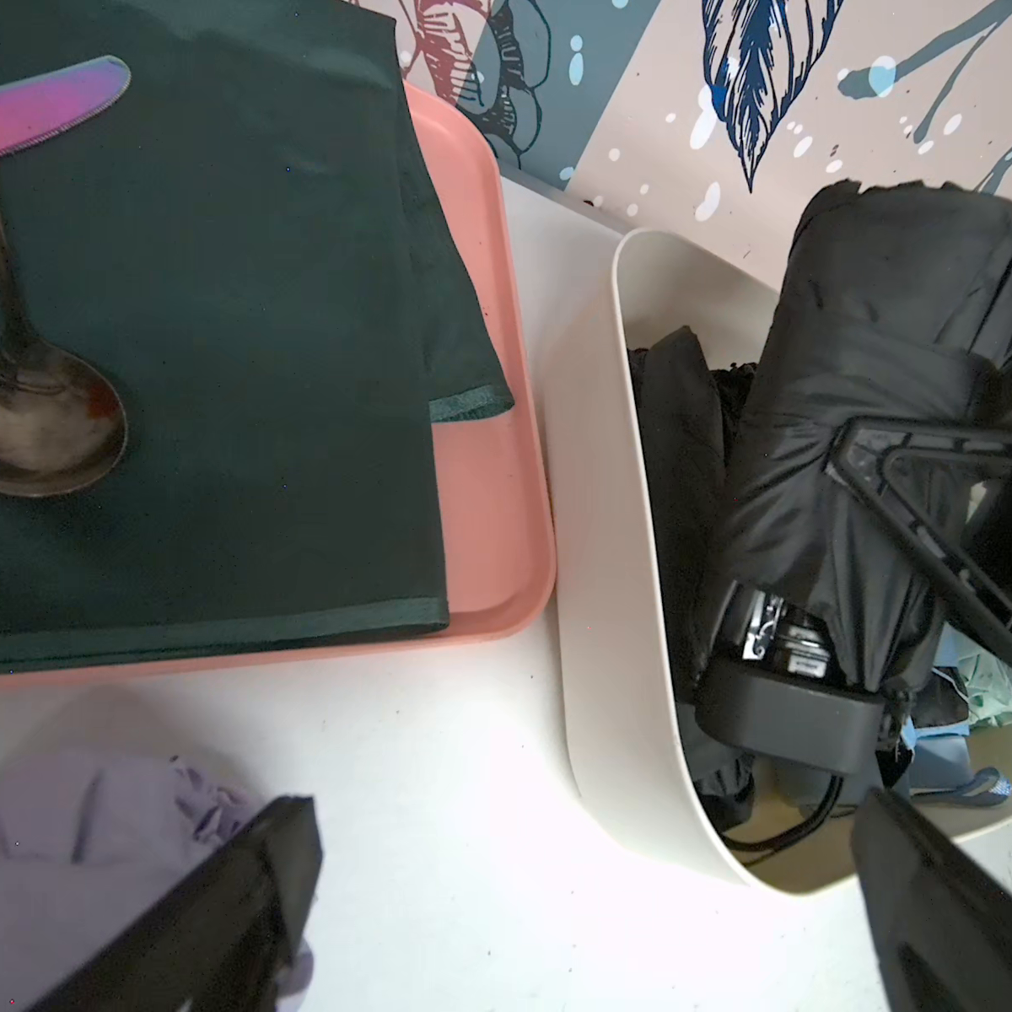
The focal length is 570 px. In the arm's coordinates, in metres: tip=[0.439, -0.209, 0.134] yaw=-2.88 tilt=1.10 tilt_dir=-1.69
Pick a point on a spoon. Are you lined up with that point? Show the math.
Spoon: at (27, 409)
Where the gripper would land if it went straight down: (369, 825)
Error right in the picture ≈ -0.114 m
Error up in the picture ≈ 0.093 m
Picture right, in the arm's axes = (cos(yaw), sin(yaw)) = (cos(-2.88), sin(-2.88)) = (-0.966, -0.259)
Picture up, in the arm's axes = (-sin(yaw), cos(yaw)) = (0.259, -0.966)
Move = error right × picture right + error up × picture up = -0.114 × (-0.966, -0.259) + 0.093 × (0.259, -0.966) = (0.134, -0.060) m
New position = tip + move = (0.439, -0.209) + (0.134, -0.060) = (0.573, -0.269) m
Length of the move = √(0.134² + (-0.060)²) = 0.147 m
Lined up (within 0.02 m)? 0.147 ≥ 0.02, so no
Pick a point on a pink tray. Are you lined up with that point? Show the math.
Pink tray: at (488, 454)
Where the gripper would land if it went straight down: (369, 825)
Error right in the picture ≈ 0.025 m
Error up in the picture ≈ 0.135 m
Picture right, in the arm's axes = (cos(yaw), sin(yaw)) = (cos(-2.88), sin(-2.88)) = (-0.966, -0.259)
Picture up, in the arm's axes = (-sin(yaw), cos(yaw)) = (0.259, -0.966)
Move = error right × picture right + error up × picture up = 0.025 × (-0.966, -0.259) + 0.135 × (0.259, -0.966) = (0.011, -0.137) m
New position = tip + move = (0.439, -0.209) + (0.011, -0.137) = (0.450, -0.346) m
Length of the move = √(0.011² + (-0.137)²) = 0.137 m
Lined up (within 0.02 m)? 0.137 ≥ 0.02, so no
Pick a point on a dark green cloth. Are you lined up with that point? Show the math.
Dark green cloth: at (218, 244)
Where the gripper would land if it went straight down: (369, 825)
Error right in the picture ≈ -0.092 m
Error up in the picture ≈ 0.176 m
Picture right, in the arm's axes = (cos(yaw), sin(yaw)) = (cos(-2.88), sin(-2.88)) = (-0.966, -0.259)
Picture up, in the arm's axes = (-sin(yaw), cos(yaw)) = (0.259, -0.966)
Move = error right × picture right + error up × picture up = -0.092 × (-0.966, -0.259) + 0.176 × (0.259, -0.966) = (0.134, -0.146) m
New position = tip + move = (0.439, -0.209) + (0.134, -0.146) = (0.573, -0.355) m
Length of the move = √(0.134² + (-0.146)²) = 0.198 m
Lined up (within 0.02 m)? 0.198 ≥ 0.02, so no
